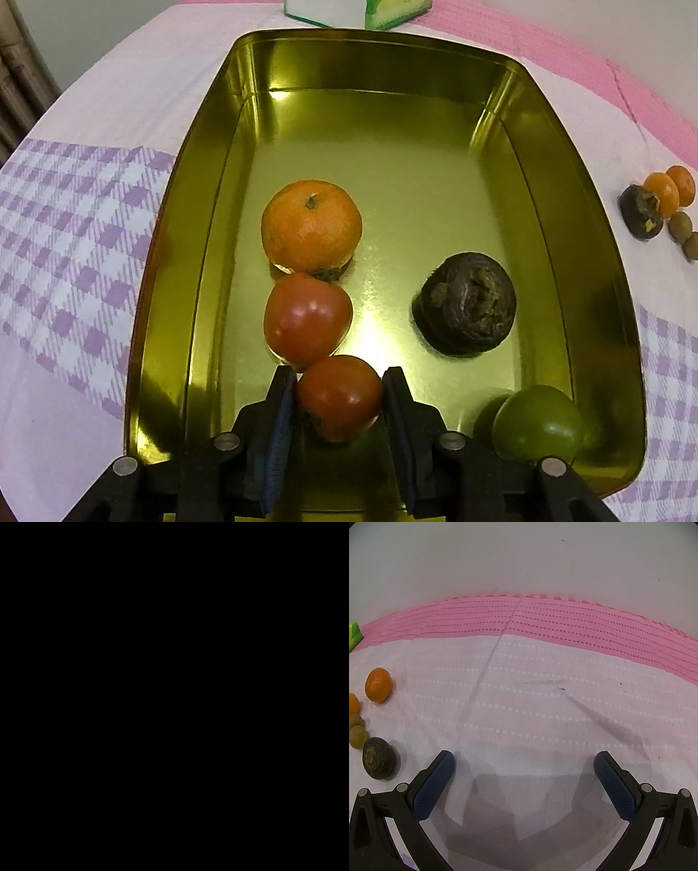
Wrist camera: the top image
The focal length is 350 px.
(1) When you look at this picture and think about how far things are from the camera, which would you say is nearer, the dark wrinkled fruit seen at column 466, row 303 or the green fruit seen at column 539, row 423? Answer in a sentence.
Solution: In the comparison between the dark wrinkled fruit seen at column 466, row 303 and the green fruit seen at column 539, row 423, the closer to the camera is the green fruit.
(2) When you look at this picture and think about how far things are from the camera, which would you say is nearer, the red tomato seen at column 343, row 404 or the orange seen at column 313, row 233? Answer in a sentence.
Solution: In the comparison between the red tomato seen at column 343, row 404 and the orange seen at column 313, row 233, the closer to the camera is the red tomato.
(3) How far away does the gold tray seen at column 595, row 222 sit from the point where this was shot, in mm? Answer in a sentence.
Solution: The gold tray seen at column 595, row 222 appears at a camera distance of 120 mm.
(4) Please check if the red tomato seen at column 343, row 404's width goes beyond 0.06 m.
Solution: nope
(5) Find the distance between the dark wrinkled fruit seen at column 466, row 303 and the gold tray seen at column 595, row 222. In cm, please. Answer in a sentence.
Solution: The Euclidean distance from the dark wrinkled fruit seen at column 466, row 303 to the gold tray seen at column 595, row 222 measures 7.3 cm.
